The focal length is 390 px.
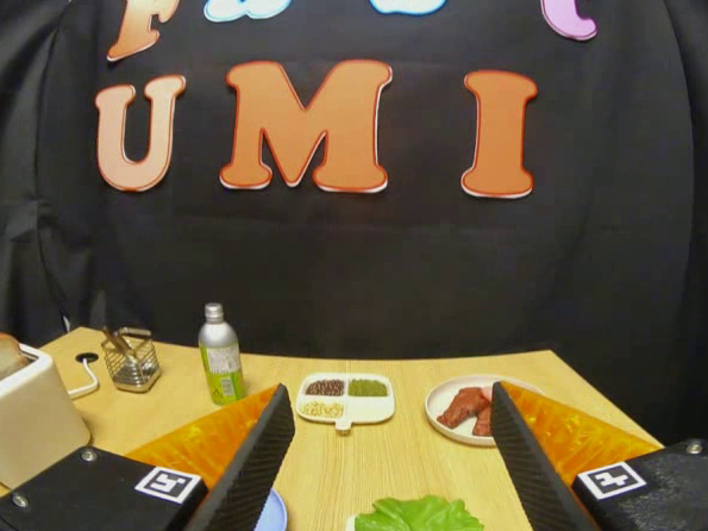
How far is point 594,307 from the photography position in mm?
765

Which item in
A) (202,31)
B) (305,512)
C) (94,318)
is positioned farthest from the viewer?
(94,318)

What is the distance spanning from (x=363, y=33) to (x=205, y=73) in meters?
0.378

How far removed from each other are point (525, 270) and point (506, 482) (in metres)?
0.530

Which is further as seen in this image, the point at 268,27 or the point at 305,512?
the point at 268,27

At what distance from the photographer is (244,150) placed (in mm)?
782

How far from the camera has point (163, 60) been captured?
29.94 inches

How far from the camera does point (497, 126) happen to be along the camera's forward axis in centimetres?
71.5

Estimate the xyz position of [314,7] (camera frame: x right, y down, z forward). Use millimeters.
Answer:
(-107, -654, 691)

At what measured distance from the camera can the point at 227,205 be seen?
0.820 meters

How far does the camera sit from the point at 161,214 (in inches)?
33.56

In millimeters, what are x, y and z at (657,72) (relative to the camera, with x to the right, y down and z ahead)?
(724, -520, 609)

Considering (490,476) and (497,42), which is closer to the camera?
(490,476)

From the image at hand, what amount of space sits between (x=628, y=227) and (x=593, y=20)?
0.594 metres

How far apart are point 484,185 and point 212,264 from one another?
63.2 cm

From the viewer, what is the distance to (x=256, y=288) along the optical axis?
85.7cm

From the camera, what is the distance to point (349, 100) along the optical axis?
2.397 feet

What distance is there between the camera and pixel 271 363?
747 millimetres

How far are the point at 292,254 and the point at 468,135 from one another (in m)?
0.466

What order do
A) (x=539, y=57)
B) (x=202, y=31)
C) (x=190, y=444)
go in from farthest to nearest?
(x=202, y=31) → (x=539, y=57) → (x=190, y=444)

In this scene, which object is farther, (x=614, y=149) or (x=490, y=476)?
(x=614, y=149)

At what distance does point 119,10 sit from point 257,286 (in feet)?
3.343

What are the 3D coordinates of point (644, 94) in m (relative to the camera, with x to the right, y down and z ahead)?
(0.673, -0.445, 0.637)
